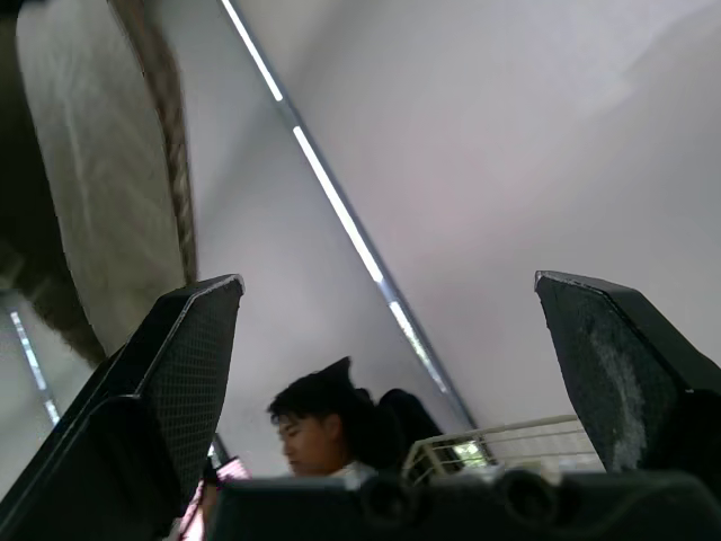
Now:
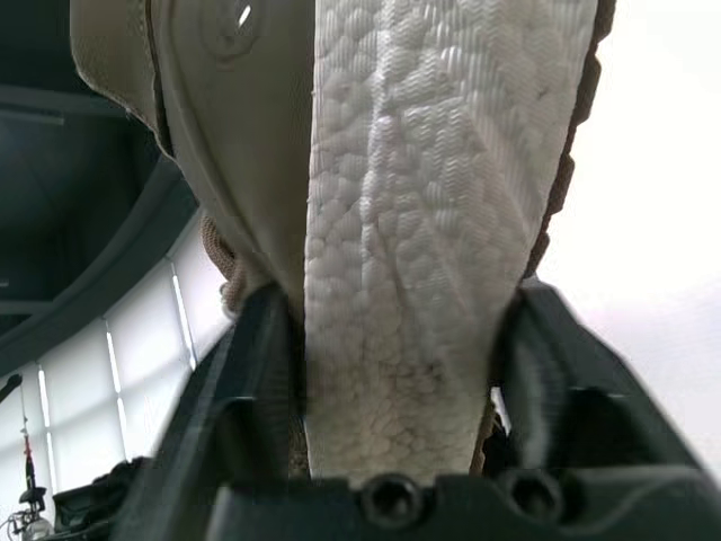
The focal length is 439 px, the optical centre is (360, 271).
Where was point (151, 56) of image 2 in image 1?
out of view
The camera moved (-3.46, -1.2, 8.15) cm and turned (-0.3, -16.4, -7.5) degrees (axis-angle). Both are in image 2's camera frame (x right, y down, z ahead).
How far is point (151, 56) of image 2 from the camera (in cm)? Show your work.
Match in image 1: out of view, so can't triangulate
Estimated depth ≈ 9.8 cm
